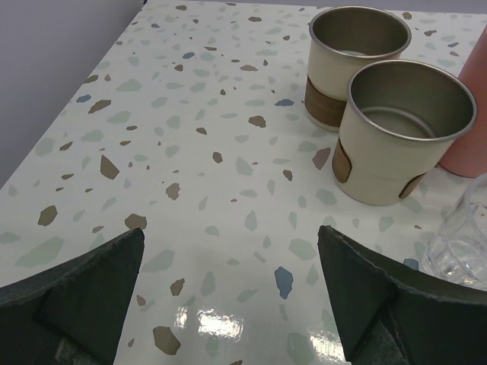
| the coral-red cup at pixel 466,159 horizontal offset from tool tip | 18 cm to the right |
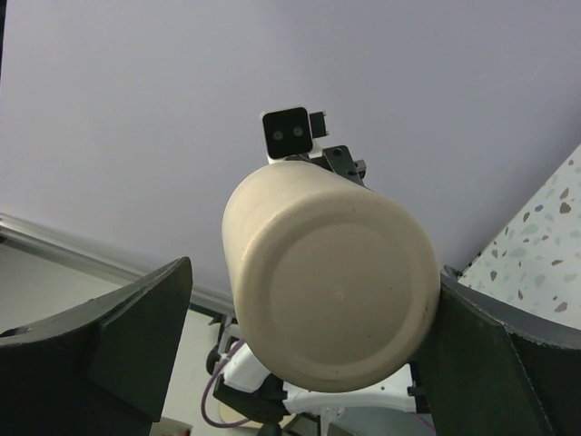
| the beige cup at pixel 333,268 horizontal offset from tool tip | 1 cm to the right |
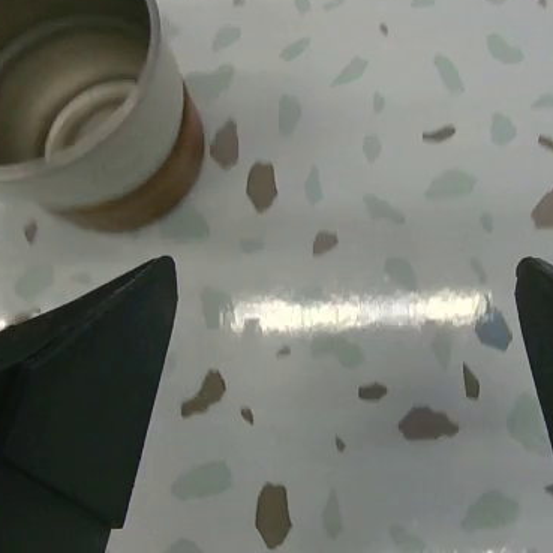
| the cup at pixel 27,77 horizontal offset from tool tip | 12 cm to the left |
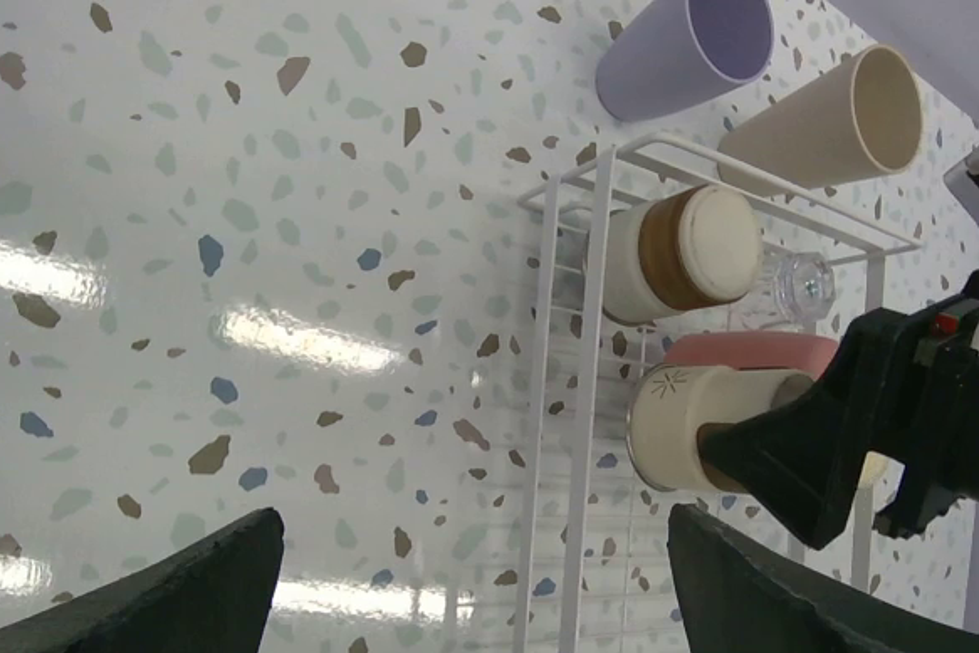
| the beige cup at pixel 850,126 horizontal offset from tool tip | 23 cm to the right |
